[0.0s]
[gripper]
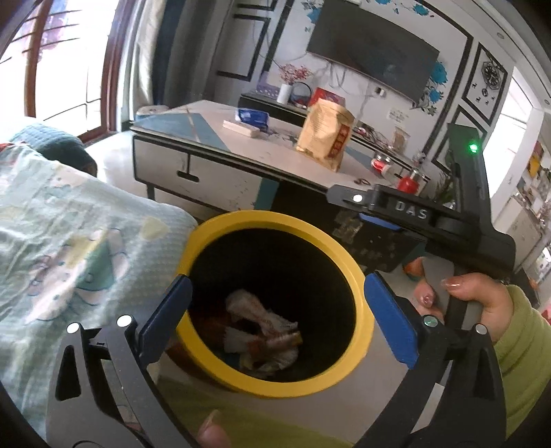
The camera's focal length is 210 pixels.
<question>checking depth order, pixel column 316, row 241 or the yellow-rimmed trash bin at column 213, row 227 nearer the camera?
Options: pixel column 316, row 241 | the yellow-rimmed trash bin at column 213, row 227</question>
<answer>the yellow-rimmed trash bin at column 213, row 227</answer>
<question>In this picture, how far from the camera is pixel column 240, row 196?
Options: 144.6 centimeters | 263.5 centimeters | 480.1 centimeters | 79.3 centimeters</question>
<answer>79.3 centimeters</answer>
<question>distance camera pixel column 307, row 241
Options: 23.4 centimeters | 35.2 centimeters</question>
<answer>35.2 centimeters</answer>
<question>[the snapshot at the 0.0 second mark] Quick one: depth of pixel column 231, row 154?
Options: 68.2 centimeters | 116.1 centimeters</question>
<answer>68.2 centimeters</answer>
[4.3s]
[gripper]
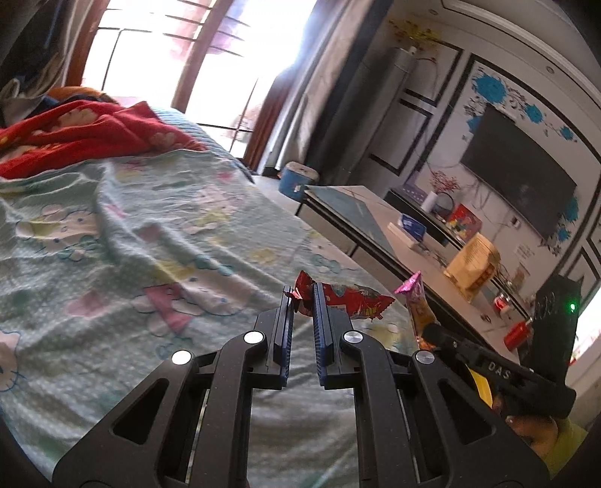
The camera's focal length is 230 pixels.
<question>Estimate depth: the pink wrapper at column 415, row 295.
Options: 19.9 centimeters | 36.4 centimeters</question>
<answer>19.9 centimeters</answer>
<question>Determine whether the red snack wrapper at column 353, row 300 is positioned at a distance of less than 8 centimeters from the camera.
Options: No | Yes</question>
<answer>No</answer>
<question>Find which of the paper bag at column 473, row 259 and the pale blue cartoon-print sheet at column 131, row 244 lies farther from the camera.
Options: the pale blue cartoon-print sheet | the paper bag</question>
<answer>the paper bag</answer>
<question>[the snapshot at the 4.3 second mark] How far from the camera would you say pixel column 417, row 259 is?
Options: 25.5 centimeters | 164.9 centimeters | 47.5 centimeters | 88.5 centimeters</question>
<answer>88.5 centimeters</answer>
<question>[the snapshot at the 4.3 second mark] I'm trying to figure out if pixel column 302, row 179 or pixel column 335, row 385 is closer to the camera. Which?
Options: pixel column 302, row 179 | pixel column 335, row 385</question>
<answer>pixel column 335, row 385</answer>
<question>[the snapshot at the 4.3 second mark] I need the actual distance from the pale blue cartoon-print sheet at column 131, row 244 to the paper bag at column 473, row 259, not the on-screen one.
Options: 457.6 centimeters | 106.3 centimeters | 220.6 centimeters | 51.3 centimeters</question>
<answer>106.3 centimeters</answer>
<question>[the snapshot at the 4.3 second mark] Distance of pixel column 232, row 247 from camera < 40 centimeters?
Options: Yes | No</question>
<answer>Yes</answer>
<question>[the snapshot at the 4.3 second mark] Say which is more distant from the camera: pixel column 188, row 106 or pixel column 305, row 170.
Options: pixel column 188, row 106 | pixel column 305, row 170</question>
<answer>pixel column 305, row 170</answer>
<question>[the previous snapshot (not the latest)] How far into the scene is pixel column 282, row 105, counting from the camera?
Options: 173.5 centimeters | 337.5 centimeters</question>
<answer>173.5 centimeters</answer>
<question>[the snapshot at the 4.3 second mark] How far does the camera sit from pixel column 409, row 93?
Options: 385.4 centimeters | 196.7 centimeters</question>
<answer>196.7 centimeters</answer>
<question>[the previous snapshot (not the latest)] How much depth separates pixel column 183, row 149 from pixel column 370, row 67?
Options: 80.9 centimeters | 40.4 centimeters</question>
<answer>80.9 centimeters</answer>
